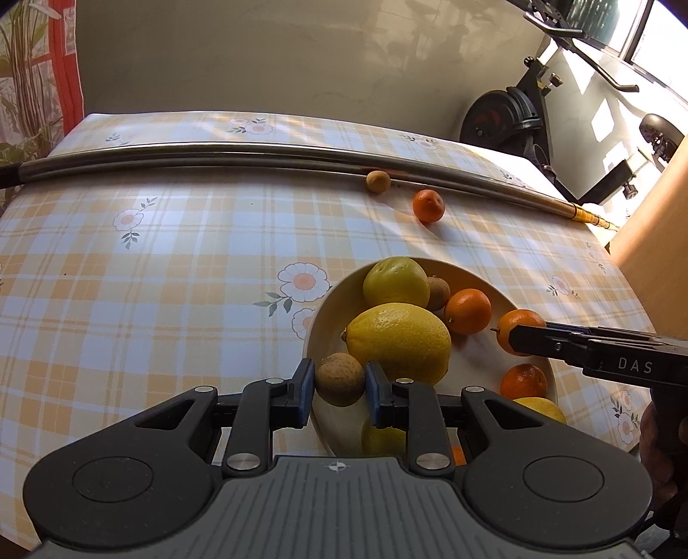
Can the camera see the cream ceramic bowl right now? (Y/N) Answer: Y
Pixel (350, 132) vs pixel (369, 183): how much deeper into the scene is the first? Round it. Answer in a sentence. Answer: Pixel (350, 132) is more remote from the camera than pixel (369, 183) by 0.11m.
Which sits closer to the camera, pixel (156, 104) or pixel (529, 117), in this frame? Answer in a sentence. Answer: In the depth comparison of pixel (156, 104) and pixel (529, 117), the closer one is pixel (529, 117).
